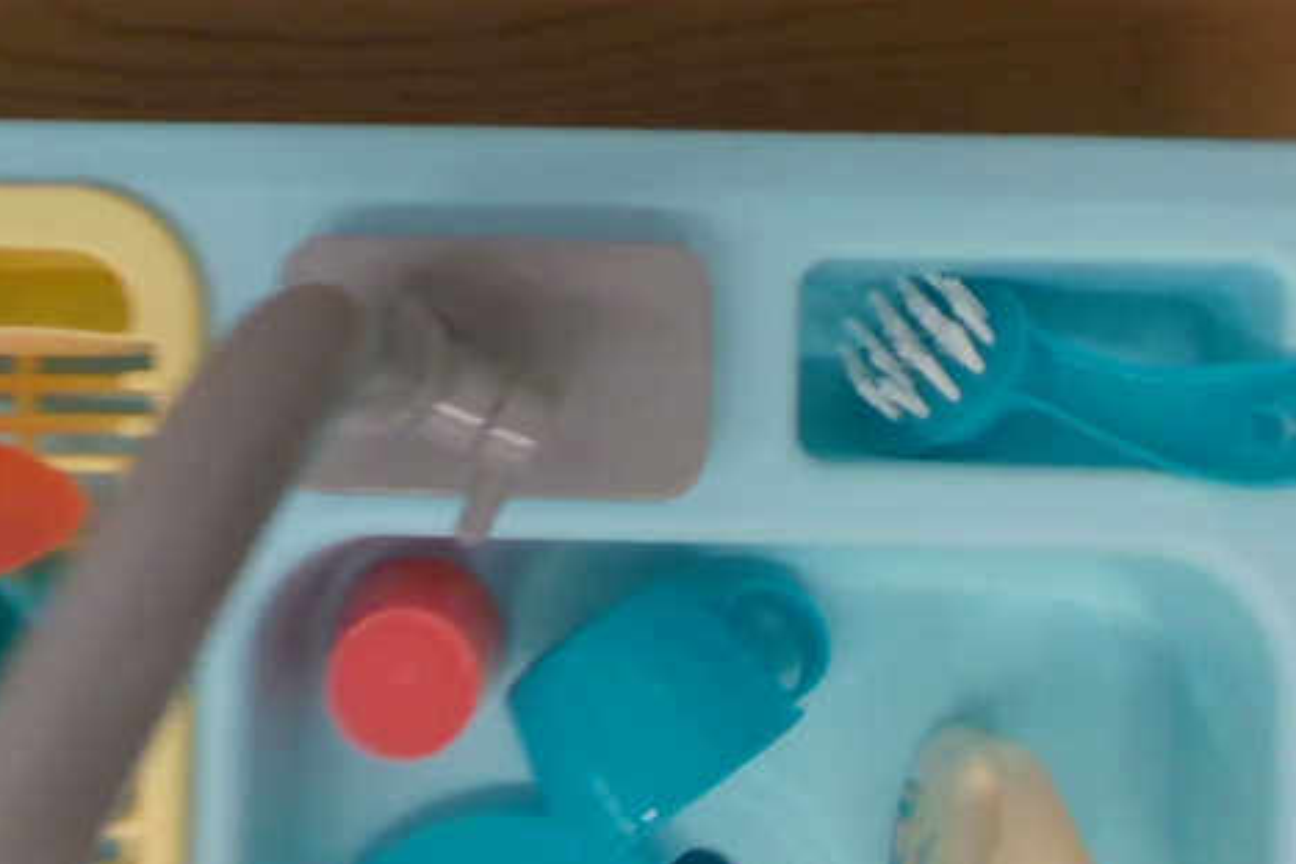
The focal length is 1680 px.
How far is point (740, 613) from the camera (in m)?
0.380
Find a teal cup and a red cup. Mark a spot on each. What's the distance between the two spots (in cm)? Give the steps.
Teal cup: at (674, 685), depth ≈ 34.8 cm
Red cup: at (416, 654), depth ≈ 33.9 cm
Offset across the image ≈ 5.3 cm
Depth offset = 34.8 - 33.9 = 0.9 cm
Total distance = √(offset across the image² + depth offset²) = √(5.3² + 0.9²) = 5.4 cm
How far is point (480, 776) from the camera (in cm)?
39.3
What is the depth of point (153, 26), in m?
0.440
